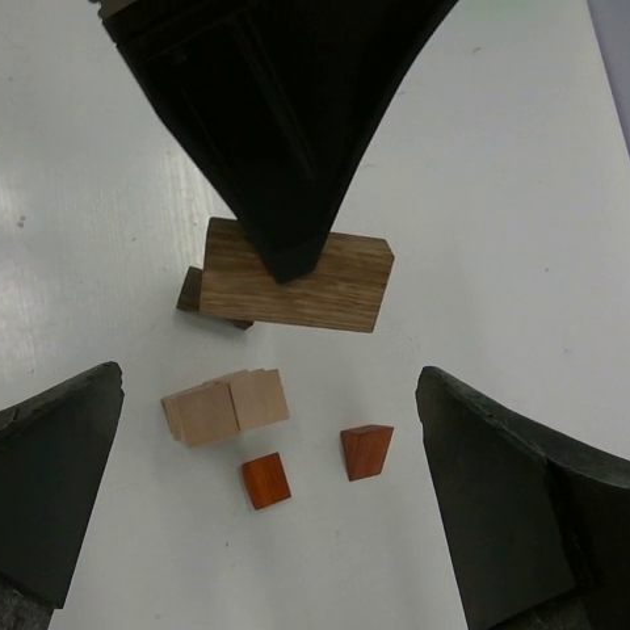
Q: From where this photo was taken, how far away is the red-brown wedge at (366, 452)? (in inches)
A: 16.1 in
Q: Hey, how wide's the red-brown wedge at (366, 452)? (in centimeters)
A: 3.5 cm
